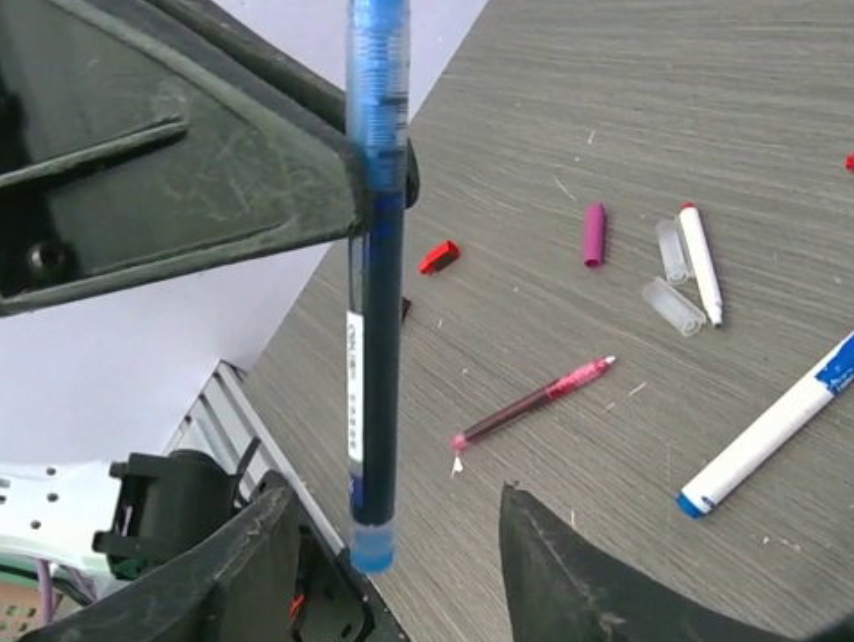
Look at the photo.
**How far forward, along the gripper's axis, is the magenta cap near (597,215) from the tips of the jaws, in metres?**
Something like 0.296 metres.

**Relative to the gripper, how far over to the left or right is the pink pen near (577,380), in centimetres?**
It's 10.3 centimetres to the right.

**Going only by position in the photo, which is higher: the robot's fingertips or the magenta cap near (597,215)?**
In the photo, the magenta cap near (597,215) appears higher than the robot's fingertips.

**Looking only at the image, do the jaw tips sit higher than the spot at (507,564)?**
Yes.

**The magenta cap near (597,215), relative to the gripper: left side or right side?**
Right, no doubt.

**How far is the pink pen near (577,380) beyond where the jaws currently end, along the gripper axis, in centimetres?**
About 19.5 centimetres along the axis.

